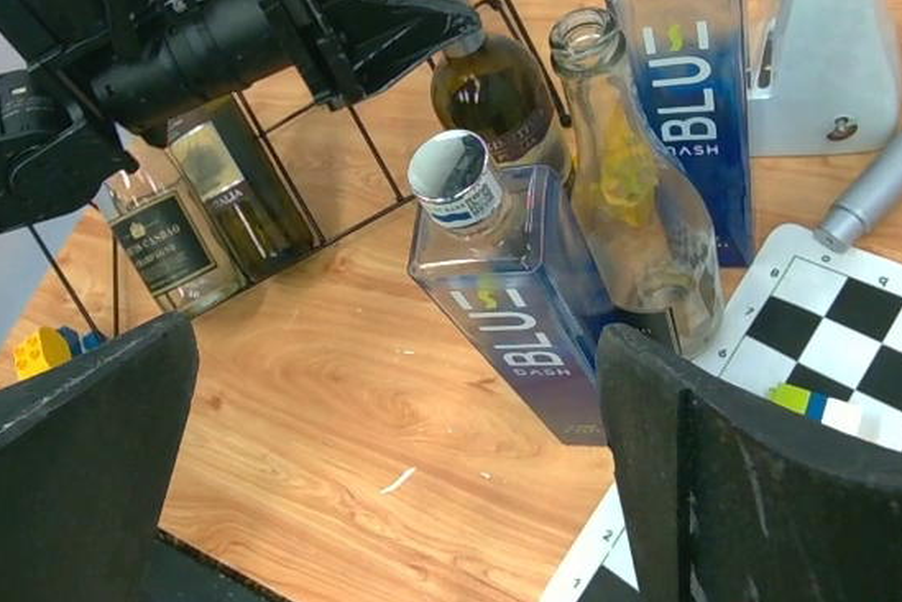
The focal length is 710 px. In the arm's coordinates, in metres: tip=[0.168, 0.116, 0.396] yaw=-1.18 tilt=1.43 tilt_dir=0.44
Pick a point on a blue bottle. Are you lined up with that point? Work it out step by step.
Blue bottle: pixel (501, 265)
Going straight down, the gripper lands at: (642, 560)
Gap right in the picture ≈ -0.007 m
Gap up in the picture ≈ 0.078 m
Picture right, in the arm's axes = (cos(yaw), sin(yaw)) = (cos(-1.18), sin(-1.18)) = (0.381, -0.925)
Picture up, in the arm's axes = (-sin(yaw), cos(yaw)) = (0.925, 0.381)
Move = gap right · picture right + gap up · picture up = -0.007 · (0.381, -0.925) + 0.078 · (0.925, 0.381) = (0.069, 0.036) m
Goal = tip + move = (0.168, 0.116) + (0.069, 0.036) = (0.237, 0.152) m
Distance to move = √(0.069² + 0.036²) = 0.078 m
Lined up (within 0.02 m)? 0.078 ≥ 0.02, so no
